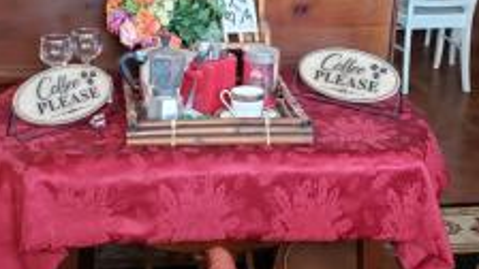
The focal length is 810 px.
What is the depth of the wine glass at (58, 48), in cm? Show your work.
Edges: (38, 50), (74, 50)
Physical size: about 9.5 cm
Size in pixels = 74 - 38 = 36 px
Distance = focal length * physical size / size in pixels = 810 * 9.5 / 36 = 213.8 cm
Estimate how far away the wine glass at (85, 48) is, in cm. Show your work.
Edges: (87, 27), (87, 64)
Physical size: about 10.0 cm
Size in pixels = 64 - 27 = 37 px
Distance = focal length * physical size / size in pixels = 810 * 10.0 / 37 = 218.9 cm
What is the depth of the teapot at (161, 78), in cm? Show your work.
Edges: (156, 46), (156, 121)
Physical size: about 17.6 cm
Size in pixels = 121 - 46 = 75 px
Distance = focal length * physical size / size in pixels = 810 * 17.6 / 75 = 190.1 cm
